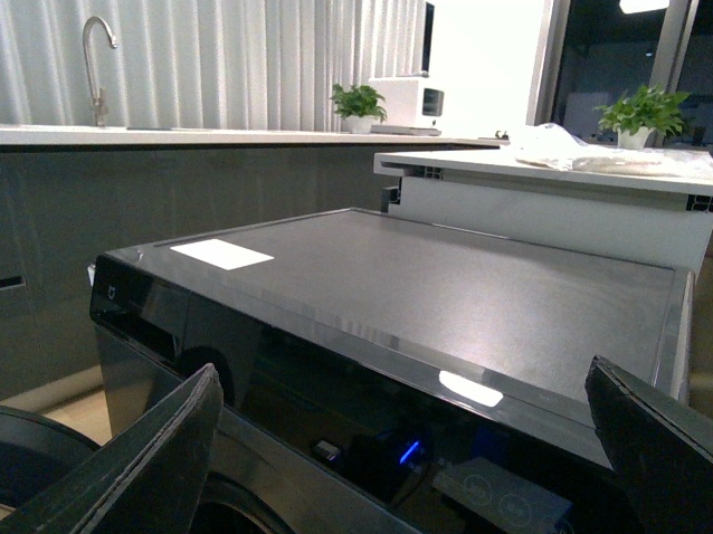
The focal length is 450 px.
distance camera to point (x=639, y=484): 83 mm
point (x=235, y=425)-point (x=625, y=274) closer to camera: point (x=235, y=425)
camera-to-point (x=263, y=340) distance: 375 mm
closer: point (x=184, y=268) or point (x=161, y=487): point (x=161, y=487)
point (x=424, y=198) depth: 879 mm
